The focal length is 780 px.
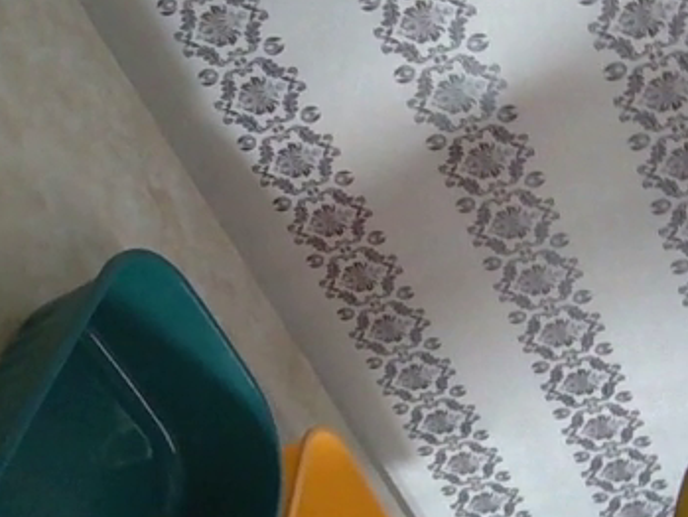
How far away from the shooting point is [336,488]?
52.8 cm

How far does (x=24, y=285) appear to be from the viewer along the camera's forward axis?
37.8cm

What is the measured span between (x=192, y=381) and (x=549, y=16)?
33.9cm

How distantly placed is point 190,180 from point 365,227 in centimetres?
14.7

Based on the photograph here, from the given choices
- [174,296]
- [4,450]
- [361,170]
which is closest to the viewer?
[4,450]

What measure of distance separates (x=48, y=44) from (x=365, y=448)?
471 mm

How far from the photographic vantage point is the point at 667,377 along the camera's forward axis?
69.8cm

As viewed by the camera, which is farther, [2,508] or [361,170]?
[361,170]

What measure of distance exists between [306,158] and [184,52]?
123mm

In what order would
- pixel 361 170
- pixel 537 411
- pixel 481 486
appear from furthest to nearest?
pixel 481 486 > pixel 537 411 > pixel 361 170

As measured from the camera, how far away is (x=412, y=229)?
632 mm

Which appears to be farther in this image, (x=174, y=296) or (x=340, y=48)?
(x=340, y=48)

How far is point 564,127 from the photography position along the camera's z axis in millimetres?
575

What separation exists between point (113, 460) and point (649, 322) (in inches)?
18.21

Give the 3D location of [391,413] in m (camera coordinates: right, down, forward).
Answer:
(0.043, 0.144, 0.744)

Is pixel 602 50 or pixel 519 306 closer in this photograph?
pixel 602 50

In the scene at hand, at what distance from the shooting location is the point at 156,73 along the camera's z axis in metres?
0.56

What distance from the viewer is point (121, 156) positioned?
50.0cm

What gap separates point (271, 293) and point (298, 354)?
2.28 inches

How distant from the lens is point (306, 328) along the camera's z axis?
686 millimetres

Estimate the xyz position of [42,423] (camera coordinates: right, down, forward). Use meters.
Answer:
(-0.141, 0.077, 0.356)

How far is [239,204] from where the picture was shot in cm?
62.4

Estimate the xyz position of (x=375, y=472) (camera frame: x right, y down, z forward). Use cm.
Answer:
(2.9, 20.2, 75.4)
